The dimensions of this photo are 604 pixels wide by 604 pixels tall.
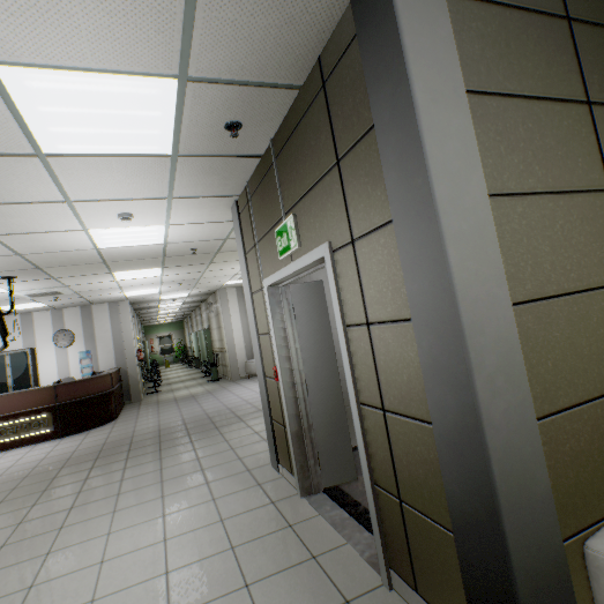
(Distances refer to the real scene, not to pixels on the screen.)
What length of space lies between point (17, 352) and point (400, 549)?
38.8ft

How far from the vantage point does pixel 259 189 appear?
3.69 m

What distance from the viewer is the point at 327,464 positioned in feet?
12.4

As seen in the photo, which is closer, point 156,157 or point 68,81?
point 68,81

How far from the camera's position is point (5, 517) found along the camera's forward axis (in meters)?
4.28

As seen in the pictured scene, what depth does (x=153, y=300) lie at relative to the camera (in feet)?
43.5

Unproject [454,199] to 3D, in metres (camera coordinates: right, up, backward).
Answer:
(0.64, 0.43, -1.56)

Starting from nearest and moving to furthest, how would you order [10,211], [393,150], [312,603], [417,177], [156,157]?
[417,177], [393,150], [312,603], [156,157], [10,211]

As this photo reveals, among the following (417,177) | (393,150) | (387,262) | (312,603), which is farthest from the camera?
(312,603)

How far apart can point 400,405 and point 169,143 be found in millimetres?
2623

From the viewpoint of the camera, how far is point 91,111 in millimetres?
2381

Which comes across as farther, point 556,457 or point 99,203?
point 99,203

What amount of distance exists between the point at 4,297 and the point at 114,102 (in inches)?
311

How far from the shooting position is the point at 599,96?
6.86 ft

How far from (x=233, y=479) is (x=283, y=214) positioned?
3135 mm

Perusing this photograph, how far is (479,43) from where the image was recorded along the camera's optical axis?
1777 millimetres

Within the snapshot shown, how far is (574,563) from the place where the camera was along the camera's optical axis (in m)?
1.62

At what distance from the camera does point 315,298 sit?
12.8 ft

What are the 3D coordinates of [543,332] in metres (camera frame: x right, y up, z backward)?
(1.09, -0.13, -1.71)

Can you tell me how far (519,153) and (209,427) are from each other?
663 centimetres

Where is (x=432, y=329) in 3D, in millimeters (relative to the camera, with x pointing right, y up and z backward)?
(573, -121, -1653)

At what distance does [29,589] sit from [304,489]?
2.31m

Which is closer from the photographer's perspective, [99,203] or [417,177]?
[417,177]
